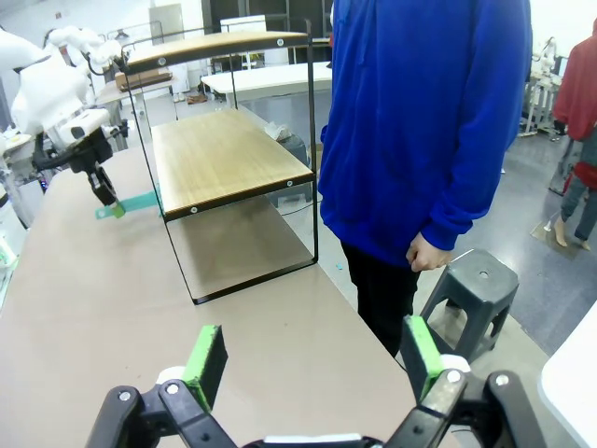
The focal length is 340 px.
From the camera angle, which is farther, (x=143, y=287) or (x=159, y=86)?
(x=159, y=86)

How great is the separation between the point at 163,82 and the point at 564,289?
2859 millimetres

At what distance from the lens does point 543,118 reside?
3490 millimetres

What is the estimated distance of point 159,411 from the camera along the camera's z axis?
0.09 m

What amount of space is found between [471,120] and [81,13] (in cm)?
657.5

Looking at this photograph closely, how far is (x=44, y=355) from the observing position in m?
0.39

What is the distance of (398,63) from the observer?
462 millimetres

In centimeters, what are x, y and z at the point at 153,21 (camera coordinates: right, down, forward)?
(-271.7, -395.0, 493.6)

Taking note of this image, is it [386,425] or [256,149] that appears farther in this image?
[256,149]

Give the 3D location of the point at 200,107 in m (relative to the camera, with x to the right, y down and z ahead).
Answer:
(-1.506, -1.903, 4.688)

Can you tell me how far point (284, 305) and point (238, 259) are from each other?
0.13 m

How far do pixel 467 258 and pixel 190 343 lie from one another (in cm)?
109.1

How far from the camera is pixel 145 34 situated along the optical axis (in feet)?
16.46

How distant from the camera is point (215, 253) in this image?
577mm

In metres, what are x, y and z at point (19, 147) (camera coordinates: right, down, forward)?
(-2.076, -0.641, 1.795)

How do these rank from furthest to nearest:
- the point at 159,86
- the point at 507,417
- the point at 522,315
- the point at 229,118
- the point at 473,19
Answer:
the point at 159,86 → the point at 522,315 → the point at 229,118 → the point at 473,19 → the point at 507,417

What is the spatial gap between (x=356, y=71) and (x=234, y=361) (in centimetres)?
52.1

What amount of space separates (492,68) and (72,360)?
29.07 inches

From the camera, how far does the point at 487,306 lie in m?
1.02

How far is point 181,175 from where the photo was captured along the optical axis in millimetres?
463

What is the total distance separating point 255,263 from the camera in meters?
0.55

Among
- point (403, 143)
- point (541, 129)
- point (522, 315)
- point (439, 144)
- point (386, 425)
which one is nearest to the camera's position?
point (386, 425)
